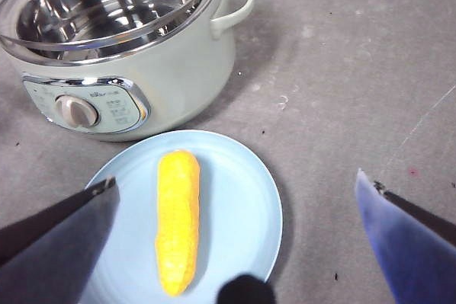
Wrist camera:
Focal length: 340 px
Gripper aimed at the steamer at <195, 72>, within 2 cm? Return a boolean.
False
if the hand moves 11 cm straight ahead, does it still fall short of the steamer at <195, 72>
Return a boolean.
True
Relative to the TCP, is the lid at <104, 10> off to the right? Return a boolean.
False
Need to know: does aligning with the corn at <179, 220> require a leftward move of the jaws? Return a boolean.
True
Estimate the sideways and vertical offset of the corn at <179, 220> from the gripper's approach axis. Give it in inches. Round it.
Shift 2 in left and 5 in down.
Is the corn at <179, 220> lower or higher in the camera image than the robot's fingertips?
The corn at <179, 220> is lower in the camera image.
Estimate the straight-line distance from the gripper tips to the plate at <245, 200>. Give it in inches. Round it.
The gap is 8 in.
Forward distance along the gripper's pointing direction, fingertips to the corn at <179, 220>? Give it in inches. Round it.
5 in.
